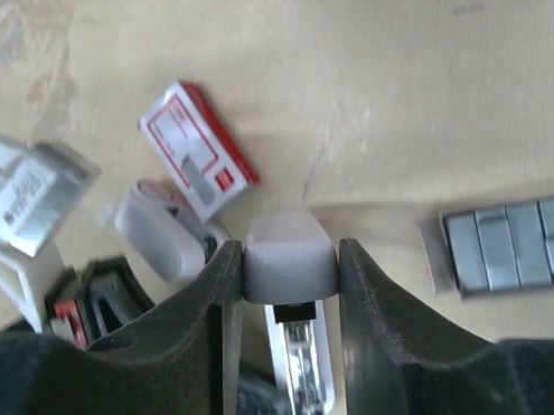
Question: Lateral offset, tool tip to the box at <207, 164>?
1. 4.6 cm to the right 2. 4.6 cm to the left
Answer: 2. 4.6 cm to the left

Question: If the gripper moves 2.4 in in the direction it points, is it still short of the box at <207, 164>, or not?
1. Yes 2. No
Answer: 1. Yes

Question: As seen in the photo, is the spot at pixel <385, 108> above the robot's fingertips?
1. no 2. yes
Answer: 2. yes

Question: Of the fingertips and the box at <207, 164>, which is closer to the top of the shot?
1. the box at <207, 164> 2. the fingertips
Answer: 1. the box at <207, 164>

